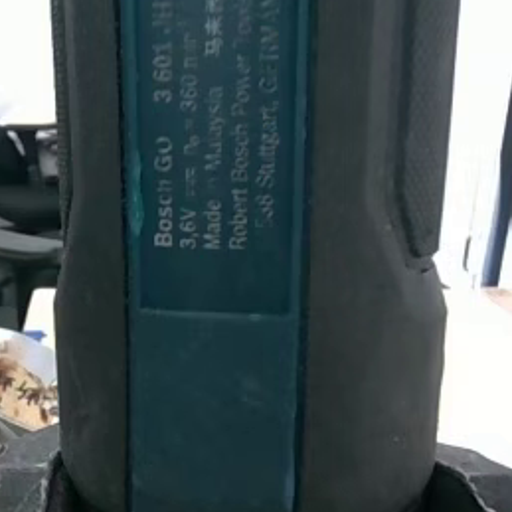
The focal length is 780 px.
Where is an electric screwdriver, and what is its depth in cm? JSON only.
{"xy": [256, 44], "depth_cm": 5.9}
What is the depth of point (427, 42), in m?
0.062
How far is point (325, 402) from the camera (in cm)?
6.6
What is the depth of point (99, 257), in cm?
6.6
